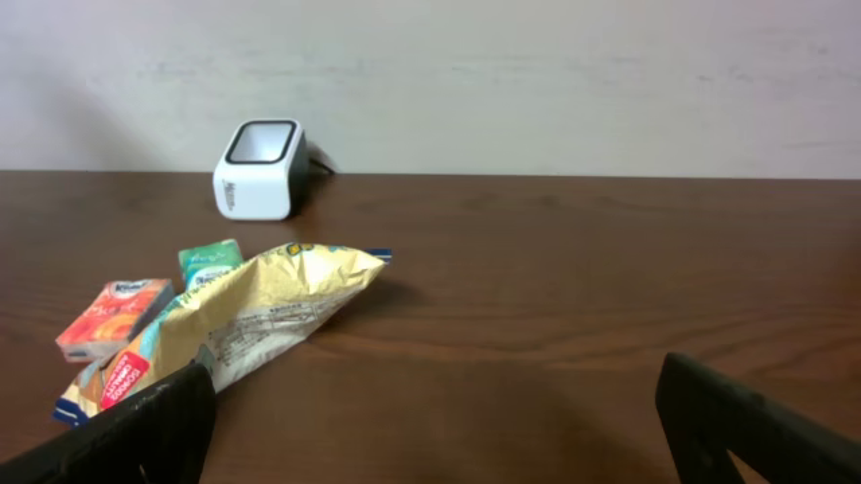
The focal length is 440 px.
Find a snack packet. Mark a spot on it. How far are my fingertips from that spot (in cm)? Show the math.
Where the fingertips would meet: at (425, 400), depth ~ 9.5 cm
Snack packet: at (229, 324), depth ~ 28.0 cm
Ahead = object depth - fingertip depth = 28.0 - 9.5 = 18.5 cm
Right of the fingertips ~ -12.7 cm
Down from the fingertips ~ 1.9 cm
Straight-line distance = sqrt(ahead**2 + right**2 + down**2) = sqrt(18.5**2 + (-12.7)**2 + 1.9**2) = 22.5 cm
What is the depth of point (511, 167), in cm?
60.3
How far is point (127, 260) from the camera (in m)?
0.448
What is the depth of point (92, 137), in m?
0.632
